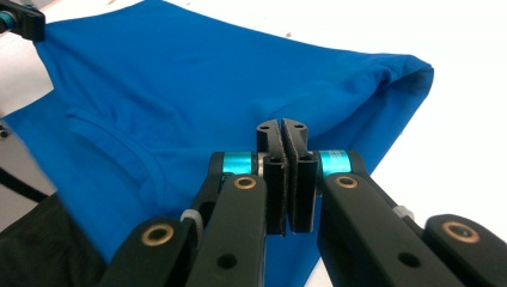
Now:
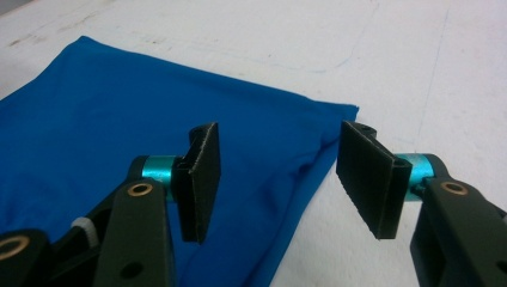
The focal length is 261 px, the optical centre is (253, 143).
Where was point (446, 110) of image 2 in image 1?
out of view
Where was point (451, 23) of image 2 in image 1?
out of view
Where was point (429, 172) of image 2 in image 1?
on the gripper
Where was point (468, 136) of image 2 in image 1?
out of view
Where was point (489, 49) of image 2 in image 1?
out of view
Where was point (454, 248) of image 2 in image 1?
on the gripper
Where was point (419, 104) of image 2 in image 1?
out of view
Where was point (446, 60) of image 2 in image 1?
out of view
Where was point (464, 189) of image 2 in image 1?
on the gripper
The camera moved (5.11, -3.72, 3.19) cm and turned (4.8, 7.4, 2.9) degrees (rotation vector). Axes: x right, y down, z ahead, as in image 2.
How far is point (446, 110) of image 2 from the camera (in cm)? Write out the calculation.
Same point in image 1: out of view, so can't triangulate
Depth by eye ≈ 19.1 cm
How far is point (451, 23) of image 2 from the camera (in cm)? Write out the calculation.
Same point in image 1: out of view, so can't triangulate
Depth by eye ≈ 26.1 cm
